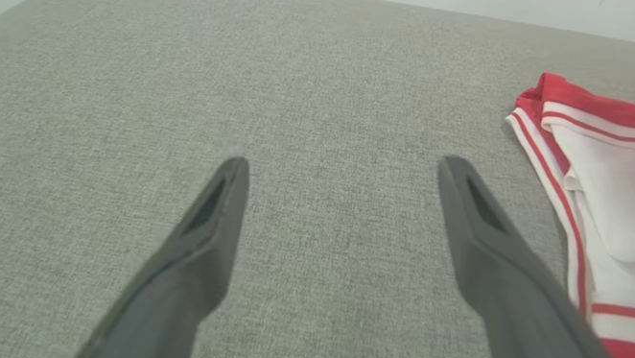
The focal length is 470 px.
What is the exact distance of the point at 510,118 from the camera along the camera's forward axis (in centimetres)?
26.3

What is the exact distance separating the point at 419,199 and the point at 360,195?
29 mm

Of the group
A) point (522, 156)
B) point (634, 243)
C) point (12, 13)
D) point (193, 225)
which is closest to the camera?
point (193, 225)

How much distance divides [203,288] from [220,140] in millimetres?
173

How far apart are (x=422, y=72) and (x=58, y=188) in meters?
0.229

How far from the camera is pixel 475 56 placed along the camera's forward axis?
13.61 inches

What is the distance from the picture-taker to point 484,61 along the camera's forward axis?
1.108ft

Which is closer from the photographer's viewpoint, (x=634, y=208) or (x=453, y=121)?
(x=634, y=208)

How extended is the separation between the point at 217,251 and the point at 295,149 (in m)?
0.165

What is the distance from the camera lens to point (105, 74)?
0.964 ft

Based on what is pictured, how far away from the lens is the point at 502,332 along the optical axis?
7.4cm

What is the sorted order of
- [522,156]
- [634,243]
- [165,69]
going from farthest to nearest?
[165,69]
[522,156]
[634,243]

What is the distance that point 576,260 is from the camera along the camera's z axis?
200 mm

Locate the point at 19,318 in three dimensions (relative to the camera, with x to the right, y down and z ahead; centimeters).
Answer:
(-11.3, 5.3, 17.9)

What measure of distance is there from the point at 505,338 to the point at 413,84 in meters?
0.245

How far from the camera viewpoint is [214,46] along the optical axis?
32.6 cm

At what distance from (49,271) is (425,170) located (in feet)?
0.584

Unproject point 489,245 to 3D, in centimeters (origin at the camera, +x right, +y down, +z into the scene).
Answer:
(3.0, 1.1, 7.9)

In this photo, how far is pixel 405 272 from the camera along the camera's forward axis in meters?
0.200

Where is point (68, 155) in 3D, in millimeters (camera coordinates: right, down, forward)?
(-127, -12, 238)

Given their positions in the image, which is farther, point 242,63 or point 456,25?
point 456,25

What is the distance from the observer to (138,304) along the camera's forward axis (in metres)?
0.072

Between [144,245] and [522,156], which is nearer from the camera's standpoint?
[144,245]
